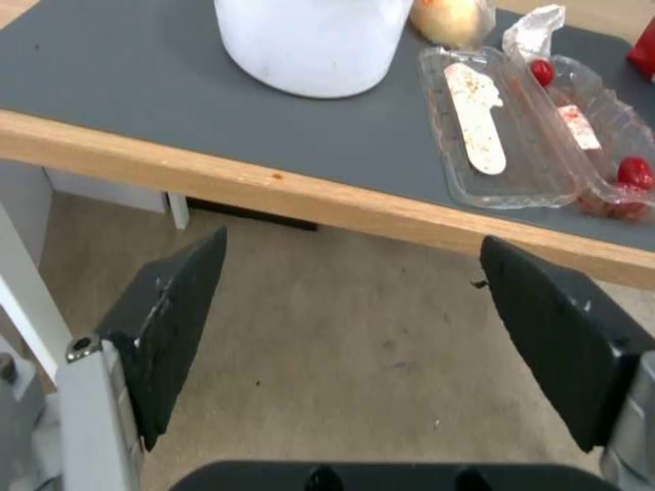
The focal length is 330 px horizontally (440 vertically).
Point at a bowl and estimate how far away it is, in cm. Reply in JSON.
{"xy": [314, 41], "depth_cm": 28.3}
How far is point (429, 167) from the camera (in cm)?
29.9
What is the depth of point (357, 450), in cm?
79.7
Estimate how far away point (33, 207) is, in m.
1.038
